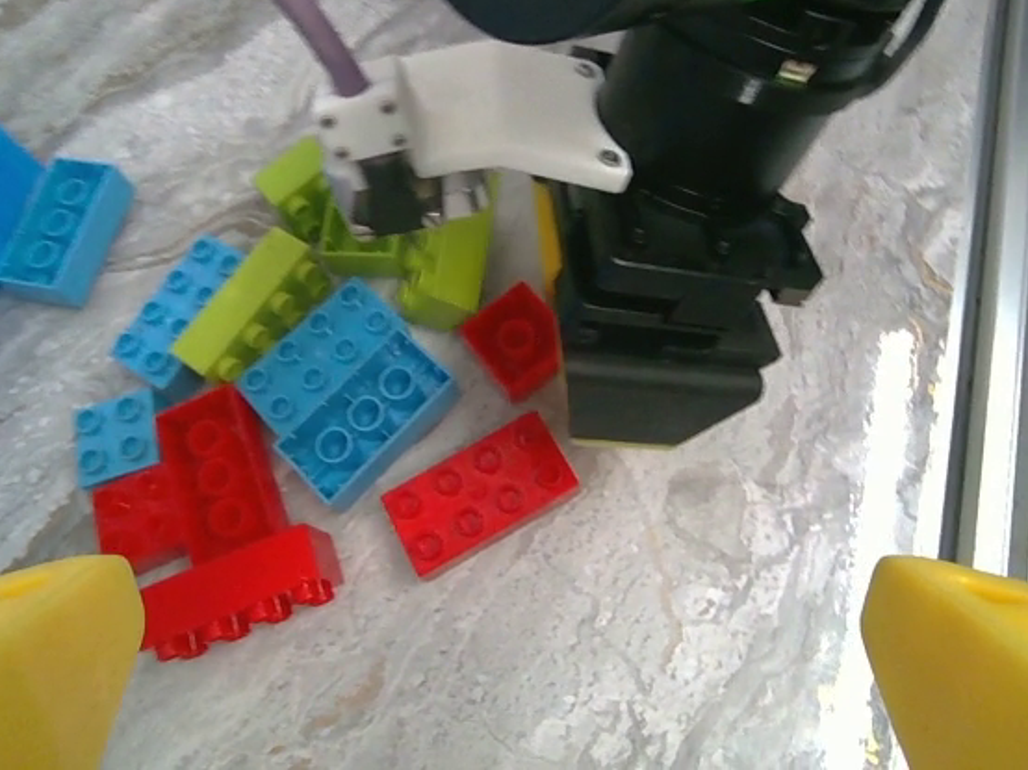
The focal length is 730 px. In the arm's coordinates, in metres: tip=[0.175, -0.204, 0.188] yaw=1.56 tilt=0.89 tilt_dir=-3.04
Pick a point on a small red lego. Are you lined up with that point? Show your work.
Small red lego: at (461, 505)
Going straight down, the gripper lands at: (566, 641)
Offset right in the picture ≈ -0.033 m
Offset up in the picture ≈ 0.043 m
Picture right, in the arm's axes = (cos(yaw), sin(yaw)) = (cos(1.56), sin(1.56)) = (0.011, 1.000)
Picture up, in the arm's axes = (-sin(yaw), cos(yaw)) = (-1.000, 0.011)
Move = offset right × picture right + offset up × picture up = -0.033 × (0.011, 1.000) + 0.043 × (-1.000, 0.011) = (-0.043, -0.033) m
New position = tip + move = (0.175, -0.204) + (-0.043, -0.033) = (0.132, -0.237) m
Length of the move = √((-0.043)² + (-0.033)²) = 0.054 m
Lined up (within 0.02 m)? 0.054 ≥ 0.02, so no
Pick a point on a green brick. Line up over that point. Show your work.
Green brick: at (279, 279)
Going straight down, the gripper lands at: (566, 641)
Offset right in the picture ≈ -0.103 m
Offset up in the picture ≈ 0.128 m
Picture right, in the arm's axes = (cos(yaw), sin(yaw)) = (cos(1.56), sin(1.56)) = (0.011, 1.000)
Picture up, in the arm's axes = (-sin(yaw), cos(yaw)) = (-1.000, 0.011)
Move = offset right × picture right + offset up × picture up = -0.103 × (0.011, 1.000) + 0.128 × (-1.000, 0.011) = (-0.129, -0.102) m
New position = tip + move = (0.175, -0.204) + (-0.129, -0.102) = (0.046, -0.306) m
Length of the move = √((-0.129)² + (-0.102)²) = 0.164 m
Lined up already (within 0.02 m)? 0.164 ≥ 0.02, so no
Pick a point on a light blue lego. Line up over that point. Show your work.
Light blue lego: at (398, 397)
Going straight down, the gripper lands at: (566, 641)
Offset right in the picture ≈ -0.057 m
Offset up in the picture ≈ 0.081 m
Picture right, in the arm's axes = (cos(yaw), sin(yaw)) = (cos(1.56), sin(1.56)) = (0.011, 1.000)
Picture up, in the arm's axes = (-sin(yaw), cos(yaw)) = (-1.000, 0.011)
Move = offset right × picture right + offset up × picture up = -0.057 × (0.011, 1.000) + 0.081 × (-1.000, 0.011) = (-0.082, -0.056) m
New position = tip + move = (0.175, -0.204) + (-0.082, -0.056) = (0.093, -0.260) m
Length of the move = √((-0.082)² + (-0.056)²) = 0.099 m
Lined up already (within 0.02 m)? 0.099 ≥ 0.02, so no
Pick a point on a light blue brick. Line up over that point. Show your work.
Light blue brick: at (67, 231)
Going straight down, the gripper lands at: (566, 641)
Offset right in the picture ≈ -0.208 m
Offset up in the picture ≈ 0.162 m
Picture right, in the arm's axes = (cos(yaw), sin(yaw)) = (cos(1.56), sin(1.56)) = (0.011, 1.000)
Picture up, in the arm's axes = (-sin(yaw), cos(yaw)) = (-1.000, 0.011)
Move = offset right × picture right + offset up × picture up = -0.208 × (0.011, 1.000) + 0.162 × (-1.000, 0.011) = (-0.164, -0.206) m
New position = tip + move = (0.175, -0.204) + (-0.164, -0.206) = (0.011, -0.410) m
Length of the move = √((-0.164)² + (-0.206)²) = 0.263 m
Lined up already (within 0.02 m)? 0.263 ≥ 0.02, so no
